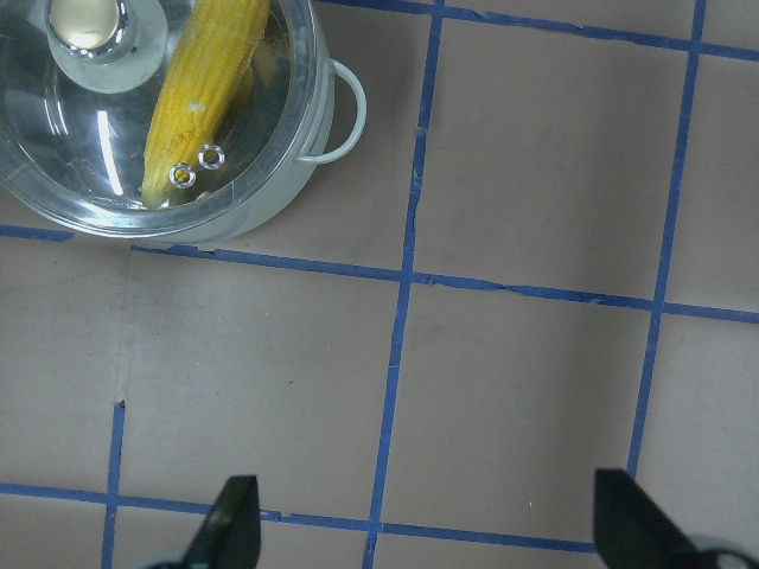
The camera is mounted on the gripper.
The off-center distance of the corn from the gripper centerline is 5.3 in left.
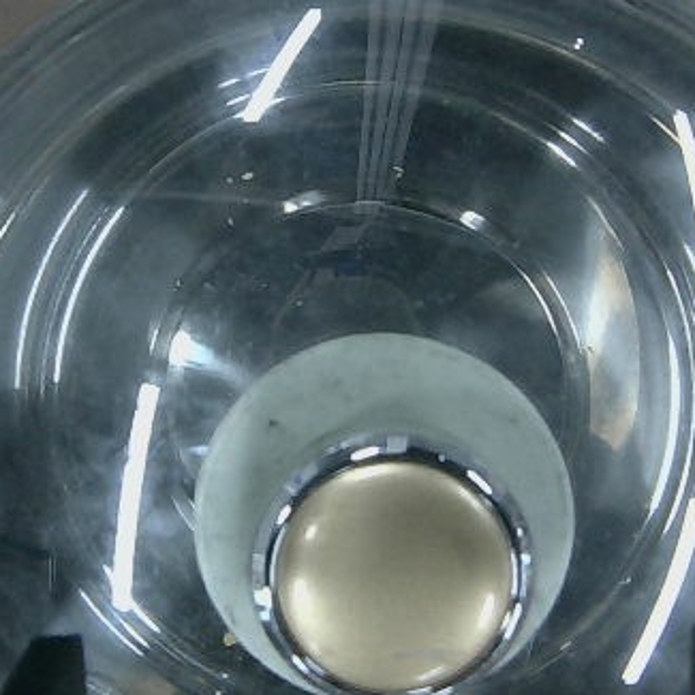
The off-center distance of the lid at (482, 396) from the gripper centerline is 0.8 in right.
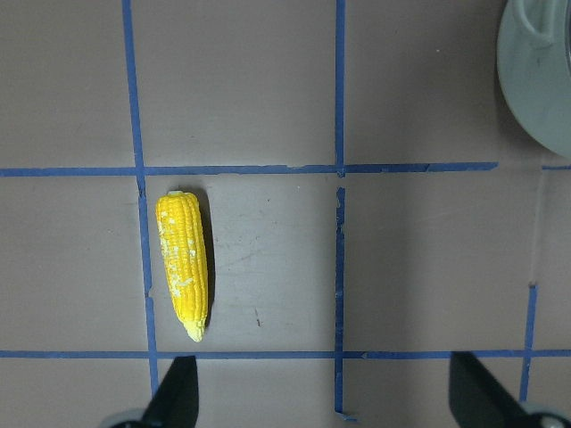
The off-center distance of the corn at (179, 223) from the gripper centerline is 5.3 in left.
